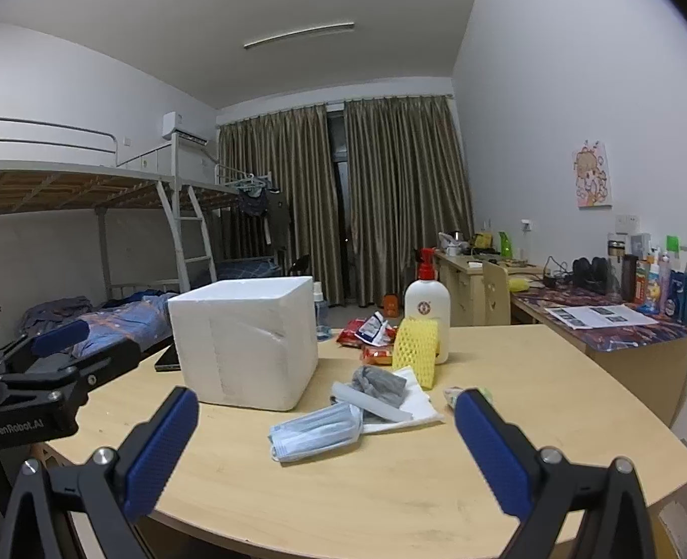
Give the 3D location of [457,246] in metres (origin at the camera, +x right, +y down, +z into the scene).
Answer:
(1.061, -0.317, 2.724)

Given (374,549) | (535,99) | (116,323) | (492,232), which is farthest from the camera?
(492,232)

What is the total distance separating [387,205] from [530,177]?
2088 mm

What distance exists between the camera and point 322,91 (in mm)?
3662

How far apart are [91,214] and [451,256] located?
10.641 ft

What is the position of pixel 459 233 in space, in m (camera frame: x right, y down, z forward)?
(1.338, -0.540, 3.374)

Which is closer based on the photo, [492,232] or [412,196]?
[492,232]

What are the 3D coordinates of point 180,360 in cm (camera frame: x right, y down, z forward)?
(-23.7, 11.5, 39.2)

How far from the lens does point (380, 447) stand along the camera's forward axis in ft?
0.99

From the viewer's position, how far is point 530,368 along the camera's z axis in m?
0.45

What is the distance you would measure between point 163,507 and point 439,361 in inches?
18.18

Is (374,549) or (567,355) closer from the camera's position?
(374,549)

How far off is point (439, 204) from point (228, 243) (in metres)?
2.89

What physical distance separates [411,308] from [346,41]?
11.162ft

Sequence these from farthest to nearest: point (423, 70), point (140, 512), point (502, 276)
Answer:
point (423, 70) > point (502, 276) > point (140, 512)

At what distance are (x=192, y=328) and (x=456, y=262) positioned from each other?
82.57 inches

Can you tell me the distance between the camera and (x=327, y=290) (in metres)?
4.01

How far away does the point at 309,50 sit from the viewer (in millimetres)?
2769

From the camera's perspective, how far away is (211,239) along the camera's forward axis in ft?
12.79

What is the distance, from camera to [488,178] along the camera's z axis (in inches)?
107.42

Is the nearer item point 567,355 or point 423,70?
point 567,355

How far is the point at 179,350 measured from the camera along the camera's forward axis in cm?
38.9

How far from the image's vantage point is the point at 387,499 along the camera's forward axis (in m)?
0.22
